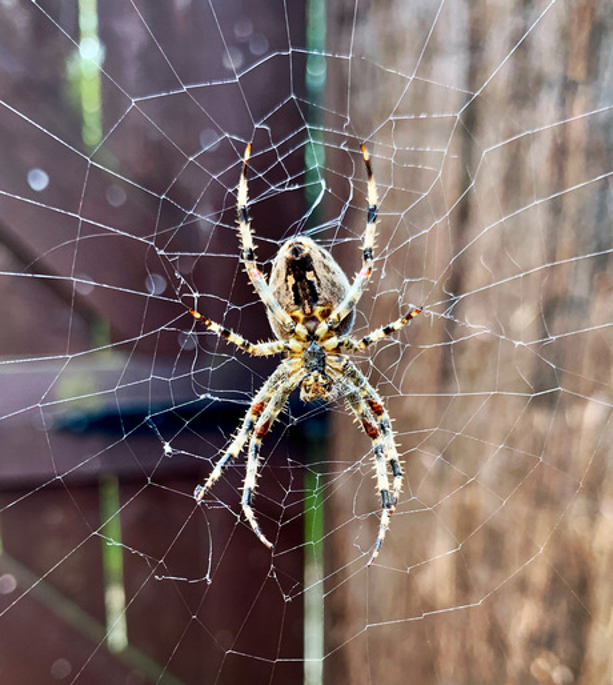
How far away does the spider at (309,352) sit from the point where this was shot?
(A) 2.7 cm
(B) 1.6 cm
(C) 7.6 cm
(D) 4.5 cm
C

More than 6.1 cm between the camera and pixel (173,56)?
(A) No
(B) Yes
B

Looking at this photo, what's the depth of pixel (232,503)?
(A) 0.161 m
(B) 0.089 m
B

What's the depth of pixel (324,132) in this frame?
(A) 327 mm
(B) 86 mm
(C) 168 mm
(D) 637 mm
B

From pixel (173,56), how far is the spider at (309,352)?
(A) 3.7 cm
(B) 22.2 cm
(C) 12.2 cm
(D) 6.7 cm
A

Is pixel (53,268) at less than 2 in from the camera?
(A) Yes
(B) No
B

